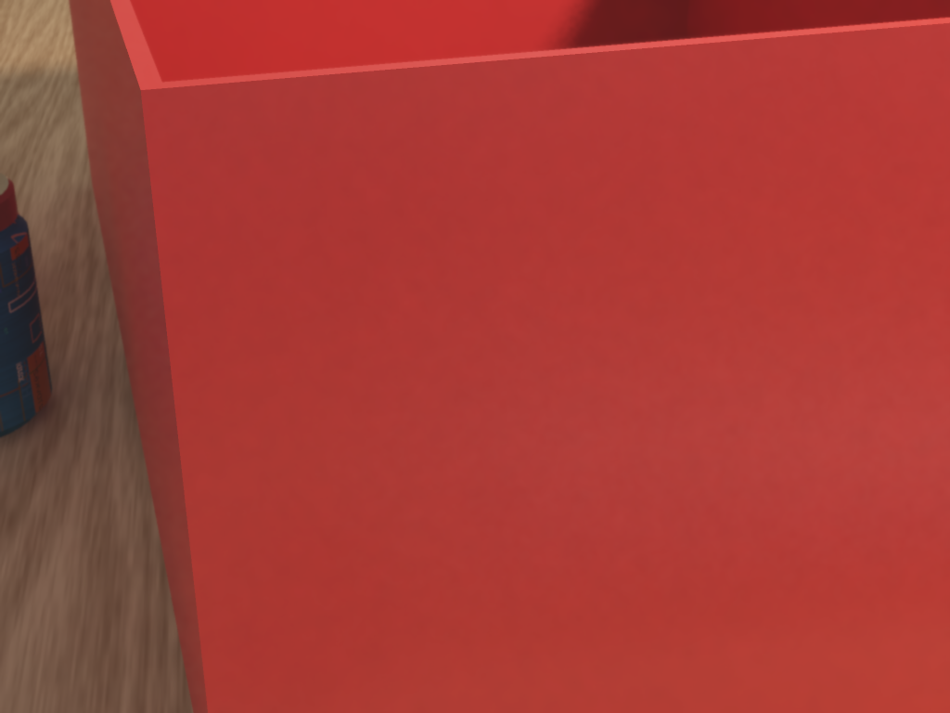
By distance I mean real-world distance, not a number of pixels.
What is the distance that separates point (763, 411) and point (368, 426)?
105mm

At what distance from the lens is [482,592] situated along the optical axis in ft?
1.244

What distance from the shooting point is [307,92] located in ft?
1.017

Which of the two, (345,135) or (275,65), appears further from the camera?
(275,65)

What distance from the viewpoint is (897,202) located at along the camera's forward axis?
14.37 inches

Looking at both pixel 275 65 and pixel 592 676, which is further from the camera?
pixel 275 65

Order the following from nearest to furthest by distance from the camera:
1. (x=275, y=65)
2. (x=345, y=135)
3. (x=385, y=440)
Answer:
(x=345, y=135) → (x=385, y=440) → (x=275, y=65)

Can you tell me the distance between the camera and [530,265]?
0.343 metres

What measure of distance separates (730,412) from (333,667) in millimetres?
121

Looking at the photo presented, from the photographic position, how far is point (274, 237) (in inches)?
12.66

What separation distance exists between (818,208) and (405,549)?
0.433ft

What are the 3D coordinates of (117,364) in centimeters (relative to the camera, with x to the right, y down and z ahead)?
(-16.6, 0.4, 68.4)

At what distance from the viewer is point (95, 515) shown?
566mm

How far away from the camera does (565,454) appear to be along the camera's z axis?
368 millimetres

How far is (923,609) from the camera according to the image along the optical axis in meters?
0.428

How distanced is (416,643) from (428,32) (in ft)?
2.024

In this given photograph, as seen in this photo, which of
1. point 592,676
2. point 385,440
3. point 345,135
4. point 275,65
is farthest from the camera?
point 275,65

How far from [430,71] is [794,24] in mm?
573

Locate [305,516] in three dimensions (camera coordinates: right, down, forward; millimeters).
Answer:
(-41, 39, 354)

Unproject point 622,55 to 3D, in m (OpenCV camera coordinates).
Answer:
(0.033, -0.067, 0.327)

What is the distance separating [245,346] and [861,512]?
180 millimetres

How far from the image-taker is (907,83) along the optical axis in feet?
1.153

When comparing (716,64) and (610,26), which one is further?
(610,26)
